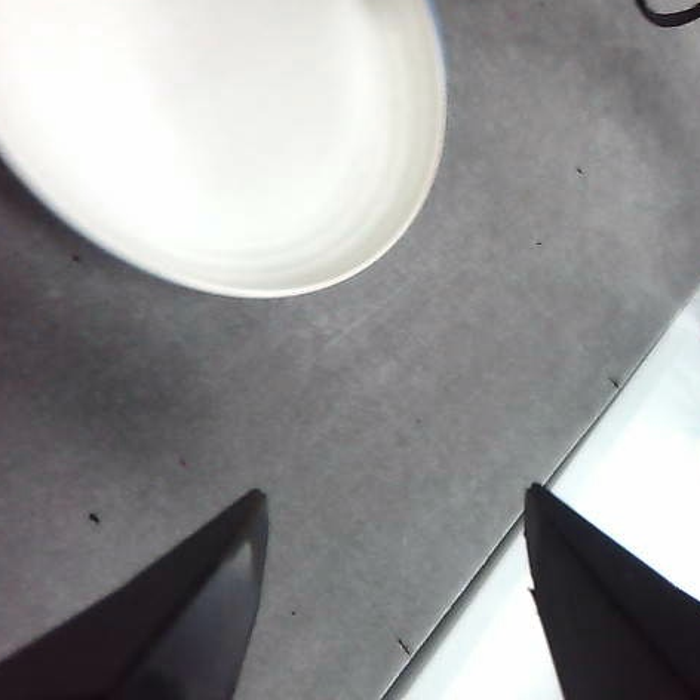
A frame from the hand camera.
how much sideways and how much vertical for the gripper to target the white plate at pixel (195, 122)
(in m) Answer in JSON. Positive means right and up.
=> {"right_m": -0.099, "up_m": 0.057}
